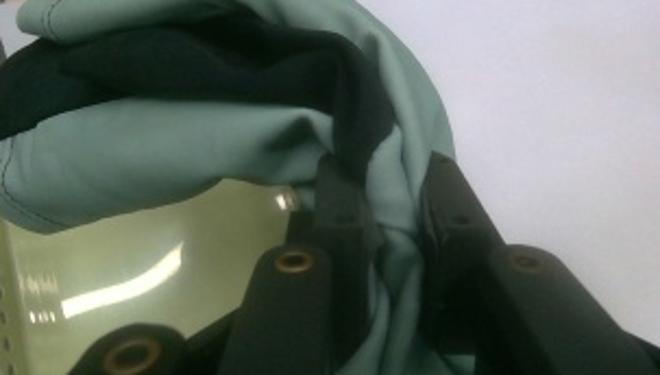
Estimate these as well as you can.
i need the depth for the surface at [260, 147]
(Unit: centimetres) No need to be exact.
11 cm, roughly.
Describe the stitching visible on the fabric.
dark stitched line along the hem
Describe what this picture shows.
Black gripper jaws hold a bunched piece of green and black fabric, with a shiny yellowish surface below it and a plain pale surface to the right.
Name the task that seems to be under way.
picking up or moving a piece of fabric
